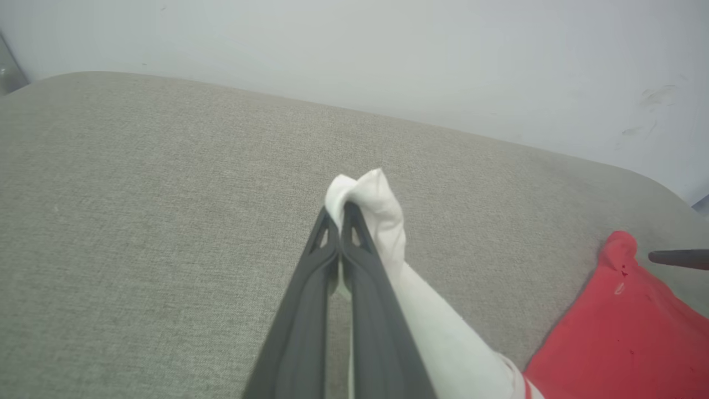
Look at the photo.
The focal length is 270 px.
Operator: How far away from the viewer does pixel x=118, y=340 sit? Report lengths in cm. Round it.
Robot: 15 centimetres
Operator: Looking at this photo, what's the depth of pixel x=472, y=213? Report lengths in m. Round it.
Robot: 0.28 metres
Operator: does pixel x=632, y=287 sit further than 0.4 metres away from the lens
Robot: Nope
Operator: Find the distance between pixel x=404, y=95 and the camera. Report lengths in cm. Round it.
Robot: 59 centimetres
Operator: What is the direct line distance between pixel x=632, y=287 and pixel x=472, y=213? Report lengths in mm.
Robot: 161 millimetres
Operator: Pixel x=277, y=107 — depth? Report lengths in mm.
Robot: 378 millimetres
